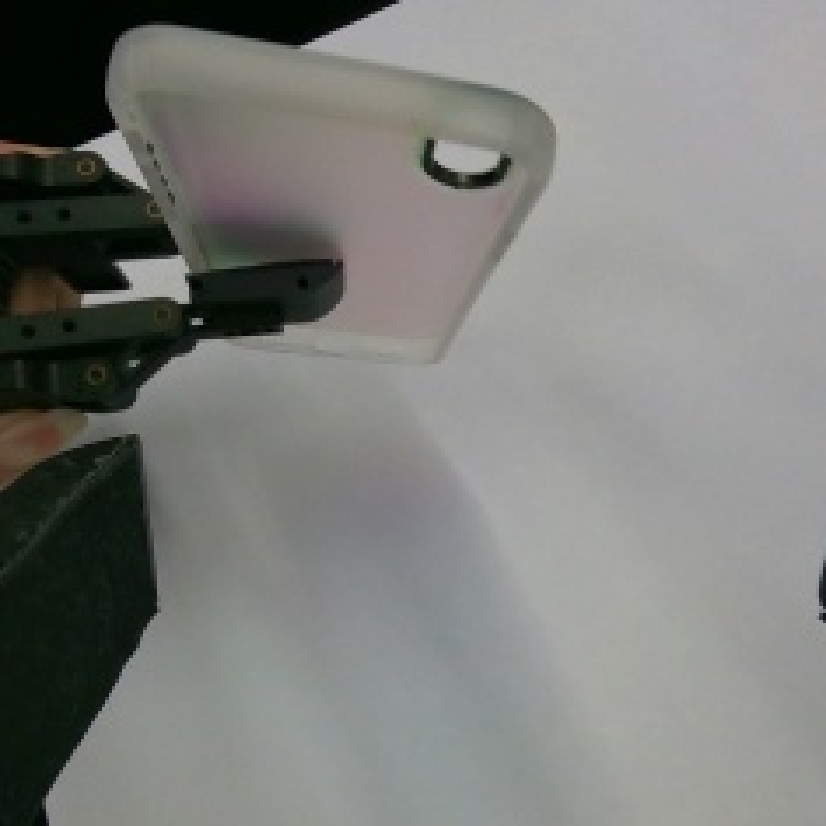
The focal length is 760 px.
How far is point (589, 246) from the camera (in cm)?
33.8
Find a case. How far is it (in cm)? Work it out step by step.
Pixel: (334, 211)
Edge pixels: (144, 171), (509, 239)
Size in pixels = sqrt((509 - 144)^2 + (239 - 171)^2) = 371 px
Actual size ≈ 7.7 cm
Distance from the camera = focal length * actual size / size in pixels = 760 * 7.7 / 371 = 15.8 cm
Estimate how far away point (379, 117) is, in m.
0.122
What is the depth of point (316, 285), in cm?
19.3
